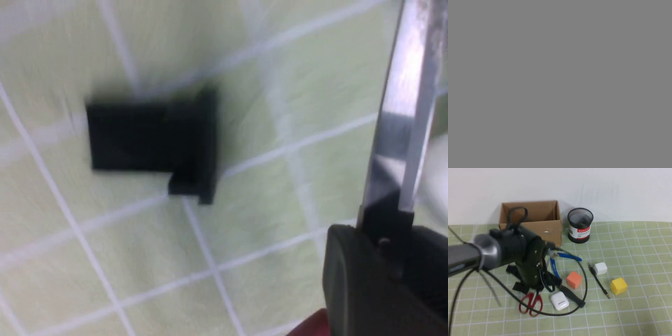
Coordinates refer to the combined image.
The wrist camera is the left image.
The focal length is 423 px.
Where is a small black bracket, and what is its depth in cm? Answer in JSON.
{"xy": [150, 140], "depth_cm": 17.7}
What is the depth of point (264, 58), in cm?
17.1
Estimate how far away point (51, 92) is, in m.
0.178
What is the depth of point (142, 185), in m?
0.190
